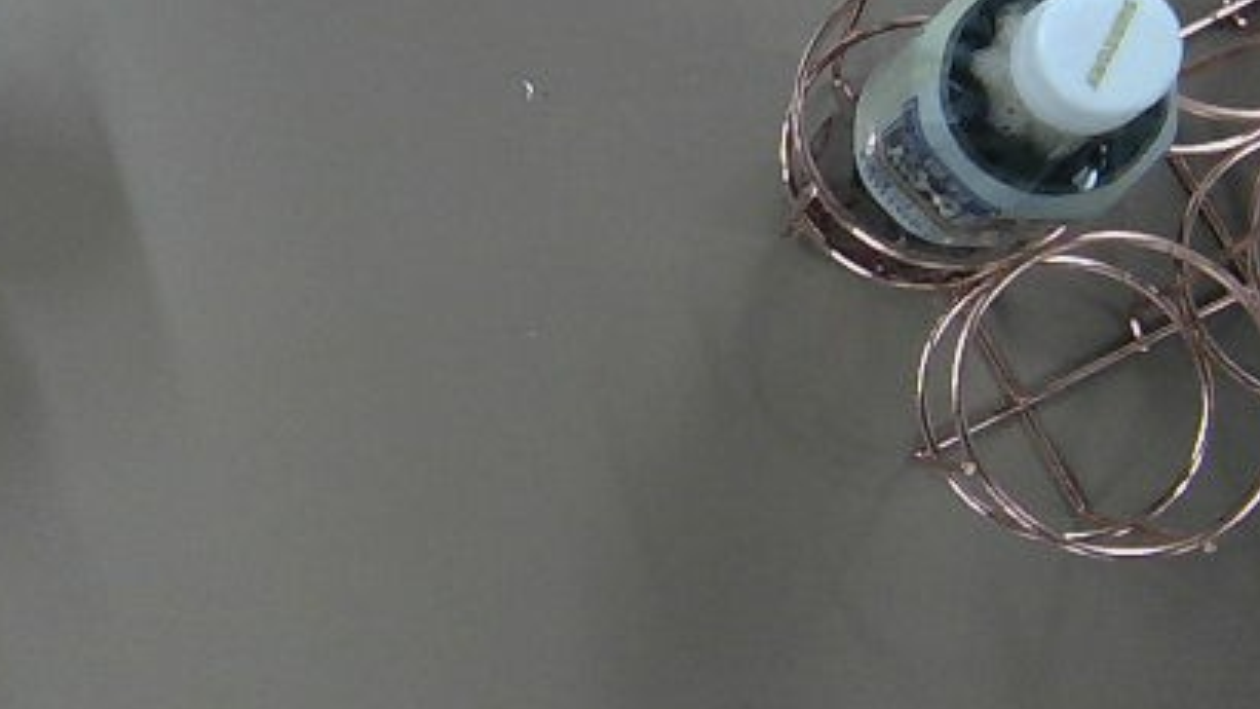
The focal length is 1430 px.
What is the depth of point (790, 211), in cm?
50.2
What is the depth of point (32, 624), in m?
0.52
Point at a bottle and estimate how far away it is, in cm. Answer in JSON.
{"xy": [1018, 112], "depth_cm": 30.8}
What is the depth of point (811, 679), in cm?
48.7
